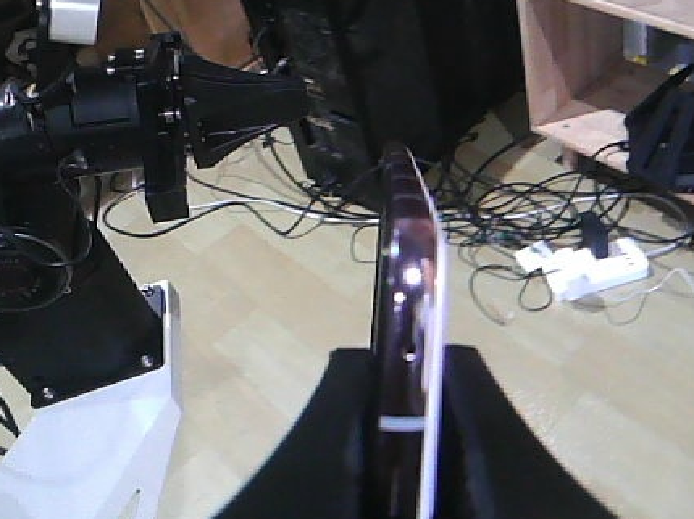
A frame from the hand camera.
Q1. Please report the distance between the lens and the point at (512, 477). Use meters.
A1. approx. 0.08 metres

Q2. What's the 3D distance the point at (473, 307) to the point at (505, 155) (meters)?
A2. approx. 0.43 metres

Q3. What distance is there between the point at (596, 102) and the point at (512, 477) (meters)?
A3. approx. 1.65 metres

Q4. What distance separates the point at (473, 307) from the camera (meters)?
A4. approx. 1.47 metres

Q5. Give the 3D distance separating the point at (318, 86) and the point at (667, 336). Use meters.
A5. approx. 0.78 metres

